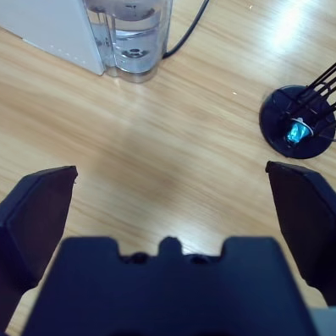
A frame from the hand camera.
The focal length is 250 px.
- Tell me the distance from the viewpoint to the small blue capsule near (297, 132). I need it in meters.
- I'd estimate 0.328 meters.
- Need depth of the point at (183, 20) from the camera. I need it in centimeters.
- Looks like 39.2 centimeters.
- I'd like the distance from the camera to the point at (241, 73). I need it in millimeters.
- About 381 millimeters from the camera.
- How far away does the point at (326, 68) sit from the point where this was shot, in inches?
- It's roughly 15.5 inches from the lens.
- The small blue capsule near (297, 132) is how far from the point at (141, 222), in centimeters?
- About 23.4 centimeters, straight-line.
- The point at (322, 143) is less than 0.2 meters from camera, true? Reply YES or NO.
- NO
